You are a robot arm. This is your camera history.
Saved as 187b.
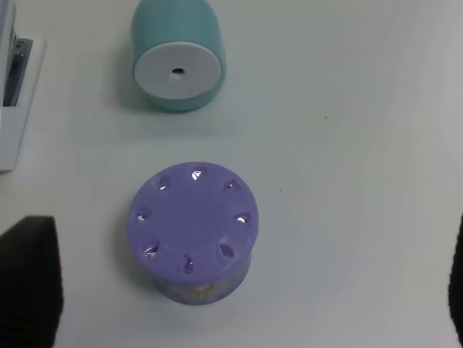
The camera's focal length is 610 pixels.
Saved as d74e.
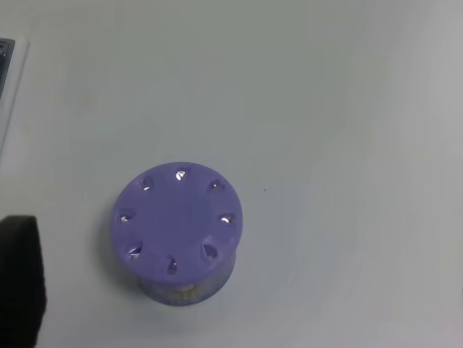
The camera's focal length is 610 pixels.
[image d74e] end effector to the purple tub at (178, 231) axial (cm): 19.5
